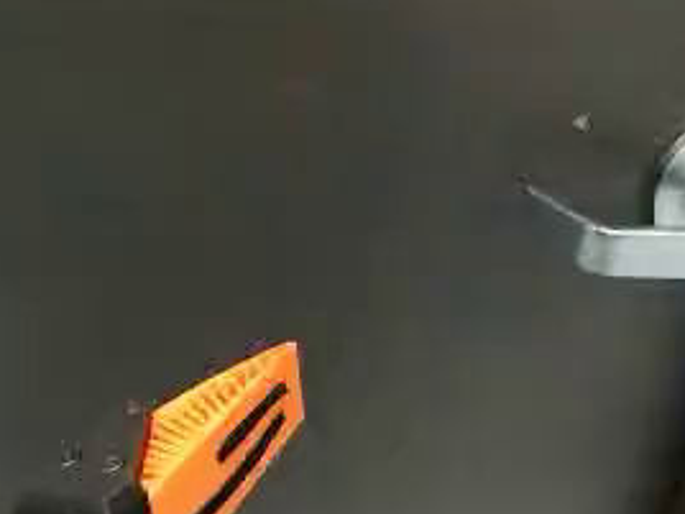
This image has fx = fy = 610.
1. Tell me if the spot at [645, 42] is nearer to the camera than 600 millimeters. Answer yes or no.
yes
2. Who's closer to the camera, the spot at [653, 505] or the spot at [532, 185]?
The spot at [532, 185] is nearer the lens.
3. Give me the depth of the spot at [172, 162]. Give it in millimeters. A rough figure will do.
It's 296 millimeters away.
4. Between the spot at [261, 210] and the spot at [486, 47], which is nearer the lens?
The spot at [486, 47] is nearer the lens.
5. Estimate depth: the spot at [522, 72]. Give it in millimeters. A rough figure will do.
I'd estimate 272 millimeters.
